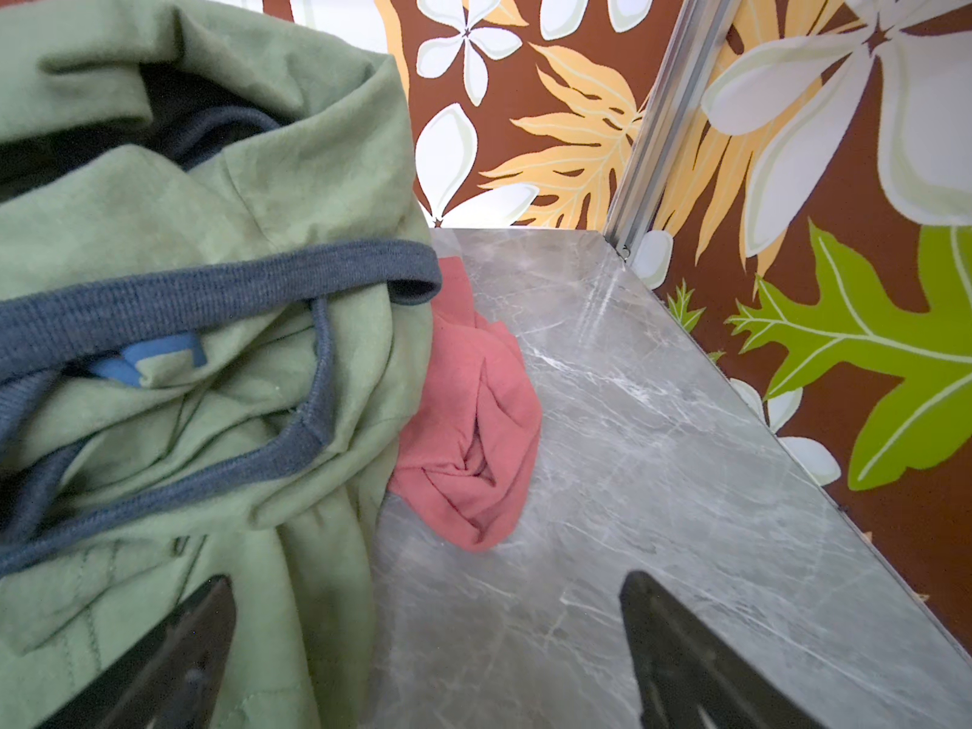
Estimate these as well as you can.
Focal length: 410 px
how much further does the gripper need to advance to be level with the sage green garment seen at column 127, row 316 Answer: around 1.5 in
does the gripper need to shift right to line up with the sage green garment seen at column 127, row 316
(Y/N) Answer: N
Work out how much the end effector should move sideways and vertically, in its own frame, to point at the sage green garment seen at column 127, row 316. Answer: left: 3.0 in, up: 2.0 in
